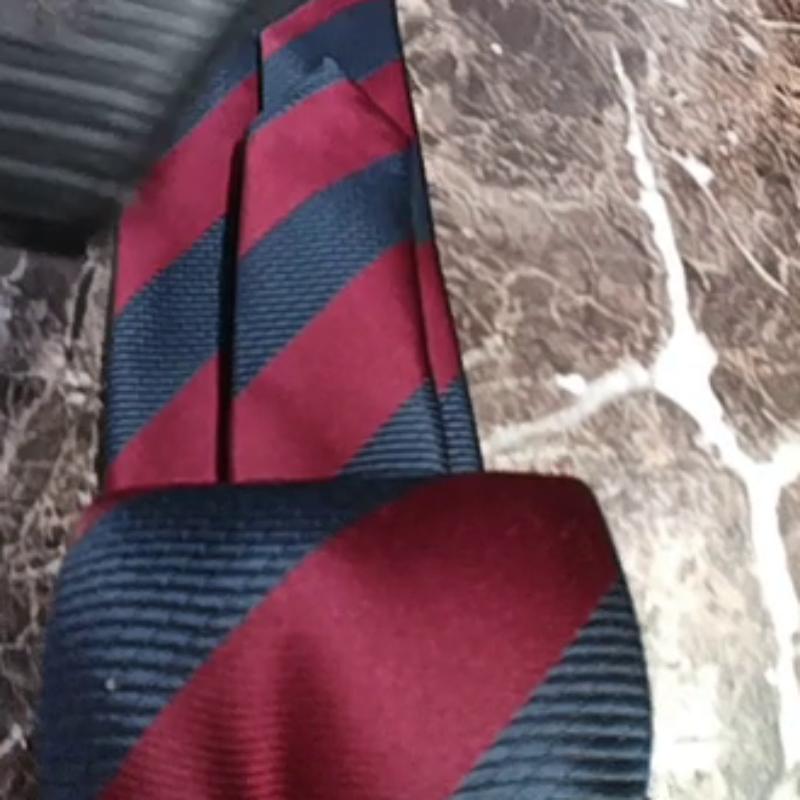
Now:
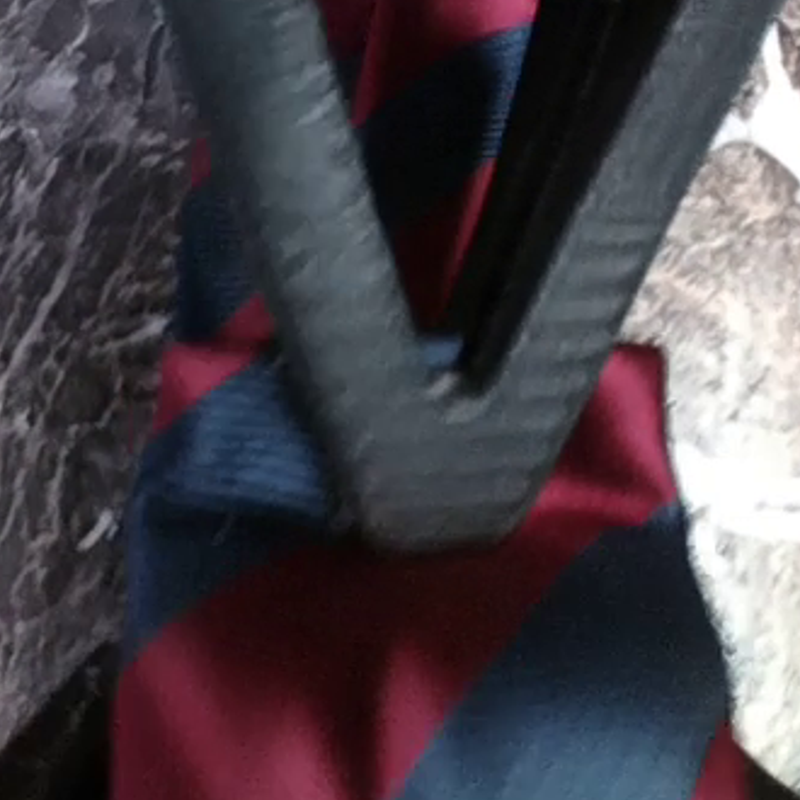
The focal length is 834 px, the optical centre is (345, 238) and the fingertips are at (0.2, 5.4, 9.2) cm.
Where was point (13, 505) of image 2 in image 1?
out of view
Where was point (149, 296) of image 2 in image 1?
[65, 530]
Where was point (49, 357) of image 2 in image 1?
out of view
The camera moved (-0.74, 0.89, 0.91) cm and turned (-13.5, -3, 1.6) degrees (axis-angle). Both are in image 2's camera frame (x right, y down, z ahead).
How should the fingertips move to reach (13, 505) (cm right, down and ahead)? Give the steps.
Match in image 1: out of view, so can't triangulate
Estimated depth: about 10.9 cm
Right of the camera: about -4.8 cm
Down from the camera: about 3.8 cm
From the fingertips = (right, down, depth) - fingertips = (-4.8, 3.8, 10.9) - (0.2, 5.4, 9.2) = (-5.0, -1.6, 1.7) cm
Between the fingers? no
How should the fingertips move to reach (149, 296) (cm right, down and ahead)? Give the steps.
Match in image 1: (65, 530)
Lens distortion: too large to triangulate
Estimated depth: about 12.4 cm
Right of the camera = (x - centre x) * depth / focal length = (149 - 345) * 12.4 / 834 = -2.9 cm
Down from the camera = (y - centre y) * depth / focal length = (296 - 238) * 12.4 / 834 = 0.9 cm
From the fingertips = (right, down, depth) - fingertips = (-2.9, 0.9, 12.4) - (0.2, 5.4, 9.2) = (-3.1, -4.5, 3.2) cm
Between the fingers? no
